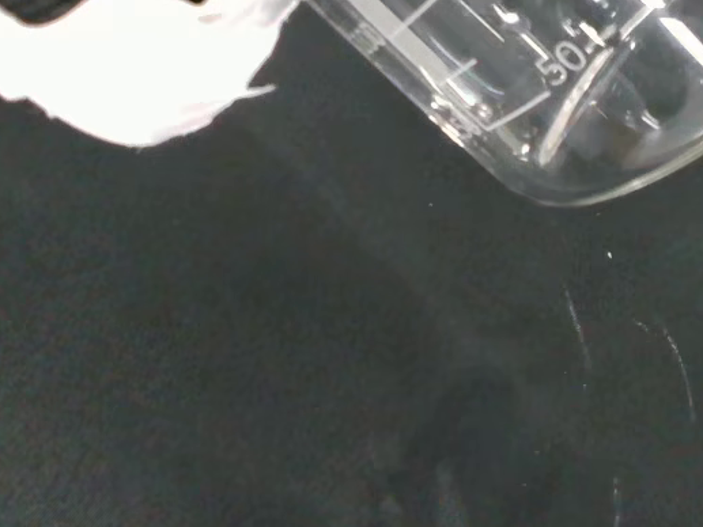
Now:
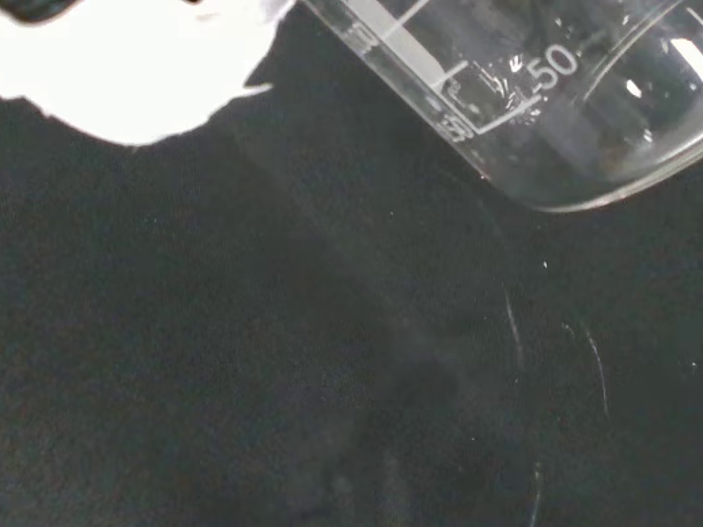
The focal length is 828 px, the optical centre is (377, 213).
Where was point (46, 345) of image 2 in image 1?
[68, 355]
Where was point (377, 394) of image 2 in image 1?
[425, 402]
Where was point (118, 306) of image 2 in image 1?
[141, 312]
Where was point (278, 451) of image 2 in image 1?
[318, 466]
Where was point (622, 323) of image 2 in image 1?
out of view
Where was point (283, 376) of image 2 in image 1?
[320, 384]
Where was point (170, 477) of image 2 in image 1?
[203, 494]
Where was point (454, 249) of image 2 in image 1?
[503, 241]
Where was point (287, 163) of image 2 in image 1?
[313, 156]
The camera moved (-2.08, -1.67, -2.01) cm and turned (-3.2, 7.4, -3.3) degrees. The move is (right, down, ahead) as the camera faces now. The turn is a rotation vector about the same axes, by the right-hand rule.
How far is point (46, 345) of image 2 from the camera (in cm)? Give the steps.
Match in image 1: (68, 355)
Lens distortion: small
Corrected for the turn = (68, 355) rotated by (3.2, -7.4, 3.3) degrees = (-65, 293)
Shift in x = -65 - 46 = -111 px
Pixels from centre = -65 - 377 = -442 px
Depth = (focal length · move right - pixels from centre · move ahead) / shift = (828 · (-2.08) - (-442) · (-2.01)) / (-111) = (-1722.24 - 888.42) / (-111) = -2610.66 / (-111) = 23.5 cm
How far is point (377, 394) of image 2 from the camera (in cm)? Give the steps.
Match in image 1: (425, 402)
Lens distortion: small
Corrected for the turn = (425, 402) rotated by (3.2, -7.4, 3.3) degrees = (308, 353)
Shift in x = 308 - 377 = -69 px
Pixels from centre = 308 - 377 = -69 px
Depth = (focal length · move right - pixels from centre · move ahead) / shift = (828 · (-2.08) - (-69) · (-2.01)) / (-69) = (-1722.24 - 138.69) / (-69) = -1860.93 / (-69) = 27.0 cm
